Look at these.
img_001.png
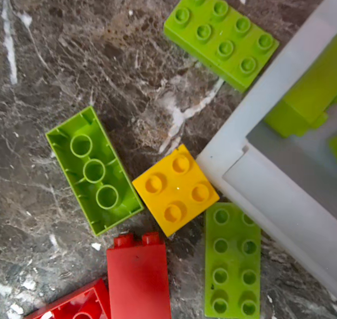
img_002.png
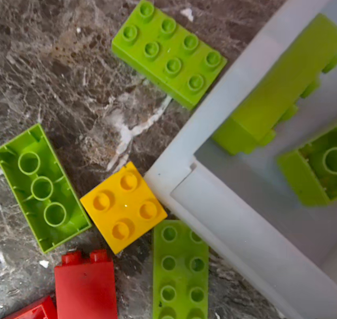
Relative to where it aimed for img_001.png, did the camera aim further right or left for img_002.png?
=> Right.
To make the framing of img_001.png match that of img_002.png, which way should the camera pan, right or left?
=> Right.
